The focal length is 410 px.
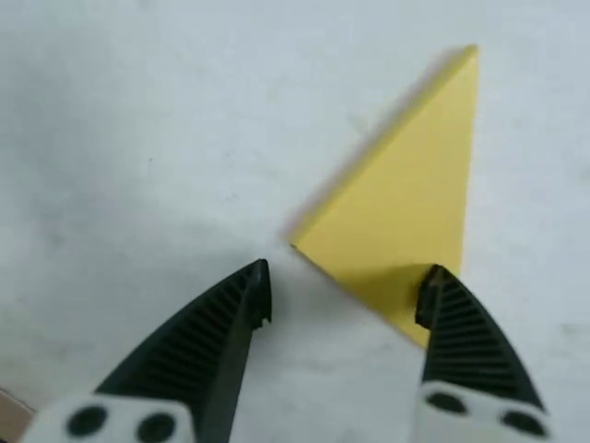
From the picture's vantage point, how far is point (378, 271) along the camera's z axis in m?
0.125

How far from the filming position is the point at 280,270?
0.130 meters

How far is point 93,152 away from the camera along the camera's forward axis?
0.119 m

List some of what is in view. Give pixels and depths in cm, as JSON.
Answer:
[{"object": "white table", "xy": [139, 111], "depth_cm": 11.4}, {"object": "yellow triangle", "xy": [406, 212], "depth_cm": 12.0}]

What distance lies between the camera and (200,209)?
12.4 centimetres

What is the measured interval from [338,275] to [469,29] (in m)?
0.074

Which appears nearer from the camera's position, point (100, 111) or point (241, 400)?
point (100, 111)

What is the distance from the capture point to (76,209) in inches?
4.98

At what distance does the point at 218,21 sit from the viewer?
4.10 inches

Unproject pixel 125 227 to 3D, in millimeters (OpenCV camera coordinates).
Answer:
(-55, 2, 128)

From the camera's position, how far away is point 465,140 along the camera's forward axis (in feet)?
0.366

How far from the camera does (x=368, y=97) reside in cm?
10.9

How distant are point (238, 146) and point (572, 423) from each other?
14.7cm

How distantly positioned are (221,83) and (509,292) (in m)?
0.104

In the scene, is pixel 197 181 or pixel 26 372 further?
pixel 26 372

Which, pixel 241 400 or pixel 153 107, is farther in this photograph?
pixel 241 400

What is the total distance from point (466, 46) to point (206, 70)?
0.066 meters

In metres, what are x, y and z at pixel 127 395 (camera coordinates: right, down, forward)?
(-0.034, 0.033, 0.080)
